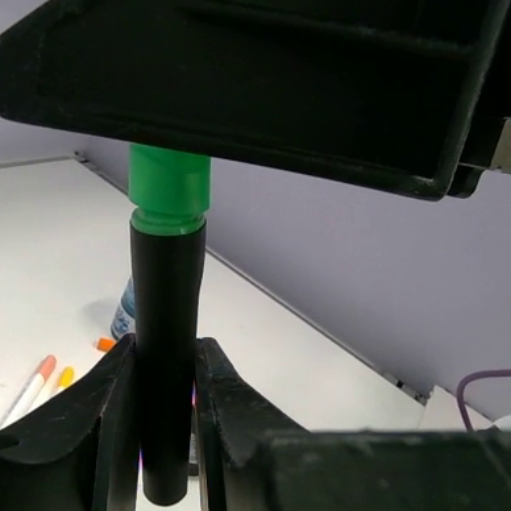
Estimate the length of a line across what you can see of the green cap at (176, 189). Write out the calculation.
Real span ≈ 1.6 cm
Edge pixels: (129, 188), (208, 191)
Span in pixels = √((208 - 129)² + (191 - 188)²) = 79 px
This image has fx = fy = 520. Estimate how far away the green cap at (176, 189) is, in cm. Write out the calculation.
Distance = focal length × real span / span in pixels = 520 × 1.6 / 79 = 10.5 cm
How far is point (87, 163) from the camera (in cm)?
96.7
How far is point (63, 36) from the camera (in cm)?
8.4
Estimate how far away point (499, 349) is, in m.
0.697
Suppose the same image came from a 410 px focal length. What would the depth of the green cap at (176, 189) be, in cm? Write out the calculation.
Distance = focal length × real span / span in pixels = 410 × 1.6 / 79 = 8.3 cm
